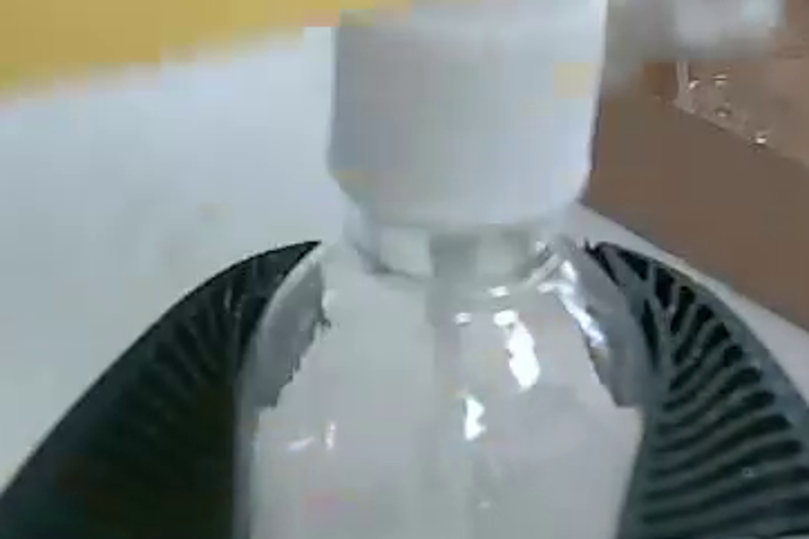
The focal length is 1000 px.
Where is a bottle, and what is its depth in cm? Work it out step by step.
Location: (443, 374)
Opposite edges: (258, 329), (638, 329)
Apparent size = 638 - 258 = 380 px
Real size ≈ 4.2 cm
Depth = focal length · real size / apparent size = 1000 · 4.2 / 380 = 11.1 cm
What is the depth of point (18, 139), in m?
0.338
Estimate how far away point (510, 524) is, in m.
0.109
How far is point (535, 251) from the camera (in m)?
0.108
